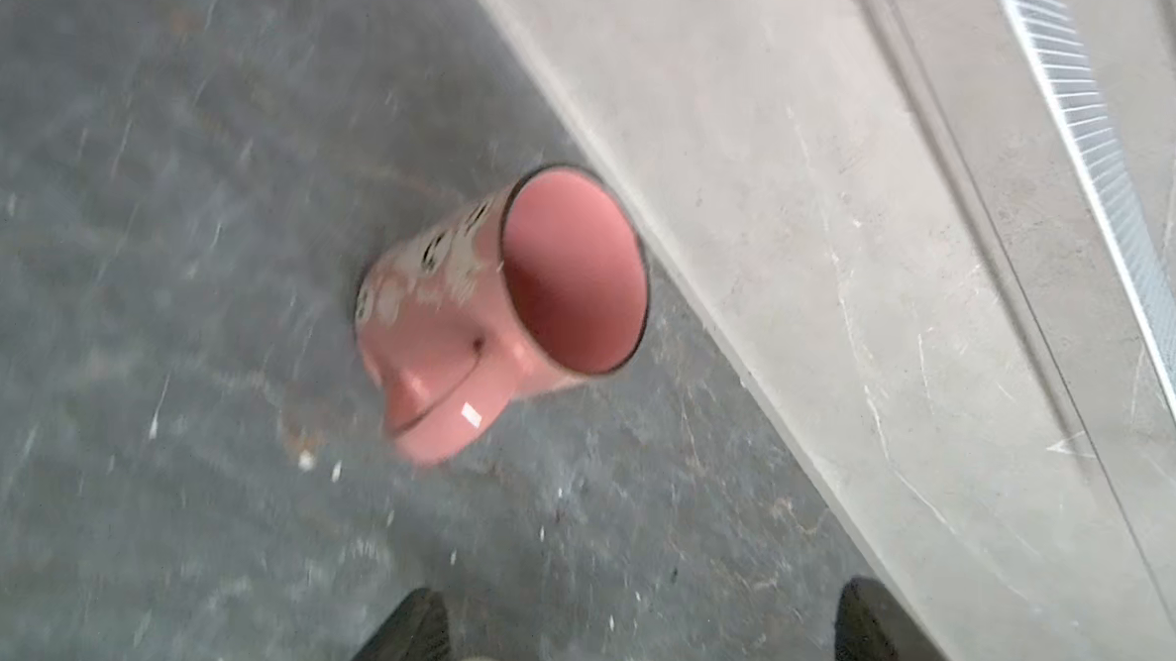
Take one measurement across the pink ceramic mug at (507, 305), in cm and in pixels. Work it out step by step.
Real span ≈ 13.6 cm
Edge pixels: (371, 377), (636, 239)
Span in the image = √((636 - 371)² + (377 - 239)²) = 299 px
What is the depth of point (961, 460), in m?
0.598
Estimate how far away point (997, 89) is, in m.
0.403
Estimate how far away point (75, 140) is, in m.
0.255
